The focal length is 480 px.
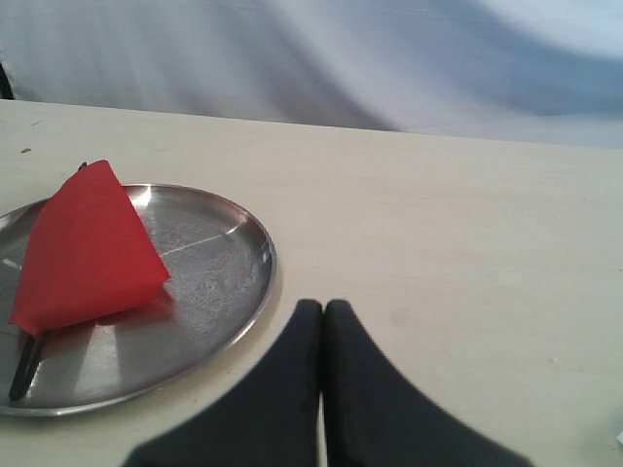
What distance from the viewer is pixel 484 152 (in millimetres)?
648

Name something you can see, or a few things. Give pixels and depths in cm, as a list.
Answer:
- tray [209, 272]: 40.9 cm
- flag [88, 249]: 37.5 cm

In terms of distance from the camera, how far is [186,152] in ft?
1.988

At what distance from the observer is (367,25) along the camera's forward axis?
0.985 m

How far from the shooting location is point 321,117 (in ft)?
3.619

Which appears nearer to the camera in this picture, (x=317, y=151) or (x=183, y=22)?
(x=317, y=151)

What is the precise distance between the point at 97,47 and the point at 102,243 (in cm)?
84.9

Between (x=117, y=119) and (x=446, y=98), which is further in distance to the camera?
(x=446, y=98)

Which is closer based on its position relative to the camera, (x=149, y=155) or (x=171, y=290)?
(x=171, y=290)

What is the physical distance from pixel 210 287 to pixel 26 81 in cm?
100.2

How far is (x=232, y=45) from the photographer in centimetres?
104.3

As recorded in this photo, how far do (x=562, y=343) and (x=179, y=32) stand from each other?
956mm

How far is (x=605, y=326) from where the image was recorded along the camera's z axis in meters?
0.383

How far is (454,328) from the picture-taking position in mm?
373

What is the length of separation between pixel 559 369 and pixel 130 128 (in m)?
0.571

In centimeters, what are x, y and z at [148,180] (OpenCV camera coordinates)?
(-18.2, -3.8, 54.1)

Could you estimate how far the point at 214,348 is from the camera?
33.4 centimetres

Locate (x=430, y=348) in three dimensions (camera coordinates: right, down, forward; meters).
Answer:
(0.088, 0.099, 0.354)
